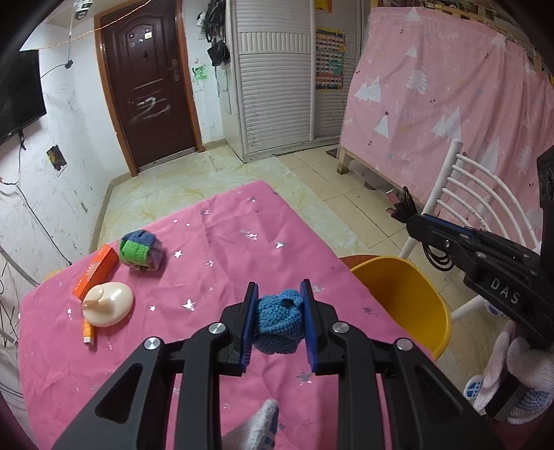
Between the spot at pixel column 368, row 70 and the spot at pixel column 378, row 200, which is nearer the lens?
the spot at pixel column 368, row 70
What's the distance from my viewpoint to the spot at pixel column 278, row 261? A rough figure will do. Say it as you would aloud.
twenty-four centimetres
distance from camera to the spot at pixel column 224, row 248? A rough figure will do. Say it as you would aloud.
twenty-five centimetres
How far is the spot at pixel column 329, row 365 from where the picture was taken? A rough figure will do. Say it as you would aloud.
six centimetres
